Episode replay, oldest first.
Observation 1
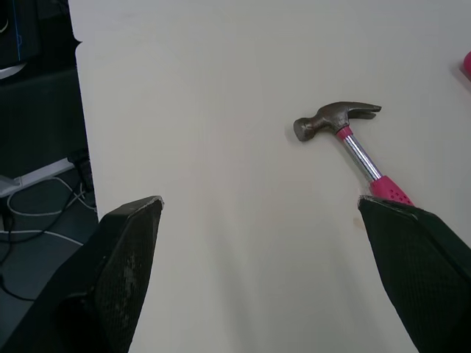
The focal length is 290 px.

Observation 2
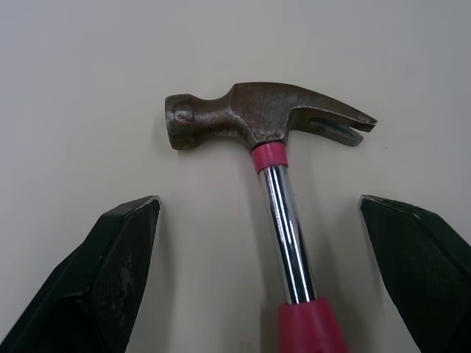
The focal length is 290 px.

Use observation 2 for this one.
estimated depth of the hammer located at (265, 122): 10 cm.
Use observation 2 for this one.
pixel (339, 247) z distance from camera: 10 cm.
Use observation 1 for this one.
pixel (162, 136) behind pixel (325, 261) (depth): 5 cm.
